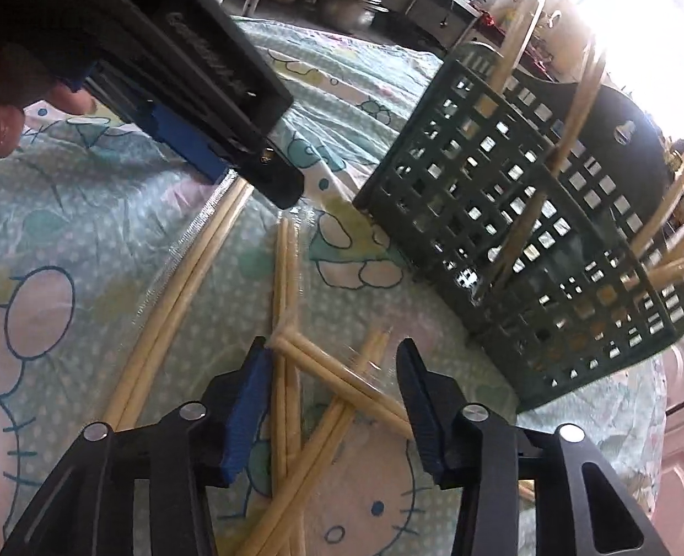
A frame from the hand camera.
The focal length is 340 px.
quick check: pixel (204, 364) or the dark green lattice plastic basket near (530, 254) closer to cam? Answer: pixel (204, 364)
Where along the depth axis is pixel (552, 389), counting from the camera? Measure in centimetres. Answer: about 16.1 centimetres
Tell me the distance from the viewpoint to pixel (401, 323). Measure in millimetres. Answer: about 167 millimetres
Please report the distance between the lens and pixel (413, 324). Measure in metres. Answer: about 0.171 metres
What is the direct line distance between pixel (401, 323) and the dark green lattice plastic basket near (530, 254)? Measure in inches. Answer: about 2.9 inches
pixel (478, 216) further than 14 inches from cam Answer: no
